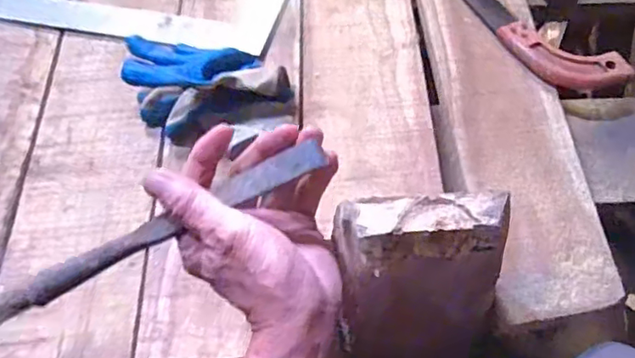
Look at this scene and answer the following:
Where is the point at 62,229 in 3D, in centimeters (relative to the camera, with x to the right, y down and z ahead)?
(-22.8, 4.4, 57.7)

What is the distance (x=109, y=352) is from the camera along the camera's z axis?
0.52 meters

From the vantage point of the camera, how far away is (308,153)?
36.1 centimetres

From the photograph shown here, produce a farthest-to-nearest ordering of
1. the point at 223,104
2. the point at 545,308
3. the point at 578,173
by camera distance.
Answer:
the point at 223,104, the point at 578,173, the point at 545,308

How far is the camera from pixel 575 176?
0.53 metres

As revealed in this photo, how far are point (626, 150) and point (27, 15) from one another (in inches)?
27.42

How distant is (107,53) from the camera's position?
2.182 ft

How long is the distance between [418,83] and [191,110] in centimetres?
23.6

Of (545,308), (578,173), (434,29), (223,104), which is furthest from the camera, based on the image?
(434,29)

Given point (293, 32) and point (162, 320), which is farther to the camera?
point (293, 32)

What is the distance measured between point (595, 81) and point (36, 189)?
579mm

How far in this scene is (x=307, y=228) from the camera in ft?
1.33

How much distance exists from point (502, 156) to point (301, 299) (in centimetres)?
30.4

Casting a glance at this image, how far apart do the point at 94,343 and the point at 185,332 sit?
0.07 meters

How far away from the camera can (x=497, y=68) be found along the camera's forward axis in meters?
0.61

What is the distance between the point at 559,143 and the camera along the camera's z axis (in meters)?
0.55

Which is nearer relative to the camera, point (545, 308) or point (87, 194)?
point (545, 308)

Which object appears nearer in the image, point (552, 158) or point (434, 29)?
point (552, 158)

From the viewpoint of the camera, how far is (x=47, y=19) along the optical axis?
70.7 centimetres

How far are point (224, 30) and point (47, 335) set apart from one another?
0.35 meters

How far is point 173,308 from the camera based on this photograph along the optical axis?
528mm

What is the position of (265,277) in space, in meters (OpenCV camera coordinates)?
(-0.027, 0.055, 0.335)

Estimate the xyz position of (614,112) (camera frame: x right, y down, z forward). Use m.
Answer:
(0.340, -0.075, 0.593)
